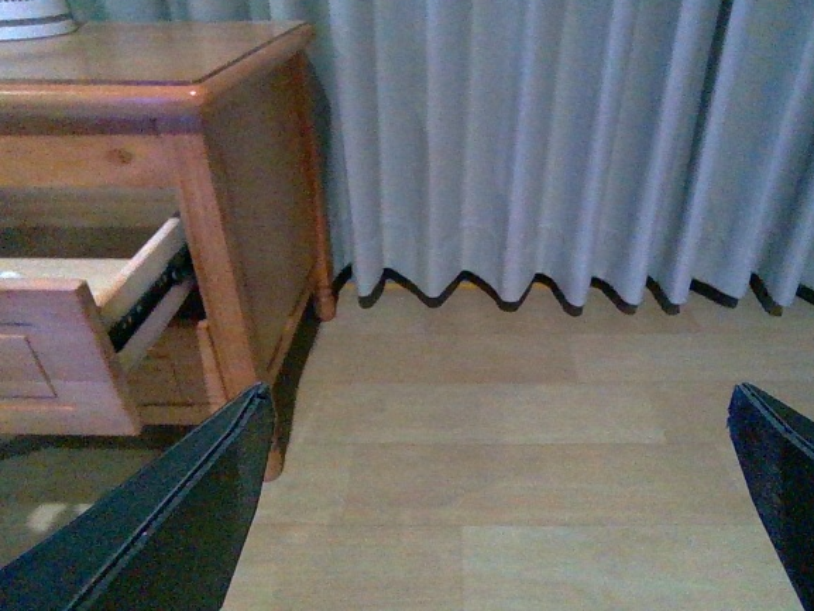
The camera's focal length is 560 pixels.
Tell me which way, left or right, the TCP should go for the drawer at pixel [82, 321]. Easy: left.
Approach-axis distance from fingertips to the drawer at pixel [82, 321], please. 25.1 cm forward.
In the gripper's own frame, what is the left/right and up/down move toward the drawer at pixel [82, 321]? Move the gripper 27.1 cm left and 15.4 cm down.
